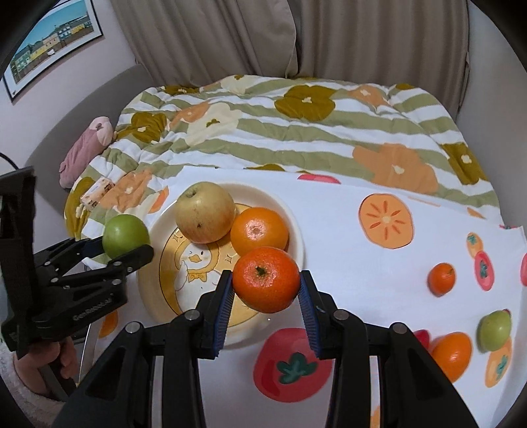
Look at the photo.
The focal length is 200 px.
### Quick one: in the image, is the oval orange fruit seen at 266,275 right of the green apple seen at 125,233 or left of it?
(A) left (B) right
B

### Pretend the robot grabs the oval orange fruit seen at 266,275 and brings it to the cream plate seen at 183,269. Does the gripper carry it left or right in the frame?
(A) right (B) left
B

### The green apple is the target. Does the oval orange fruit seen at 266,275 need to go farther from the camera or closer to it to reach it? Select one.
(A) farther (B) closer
A

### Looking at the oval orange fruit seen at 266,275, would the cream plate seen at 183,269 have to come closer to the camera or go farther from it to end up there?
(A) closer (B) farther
A

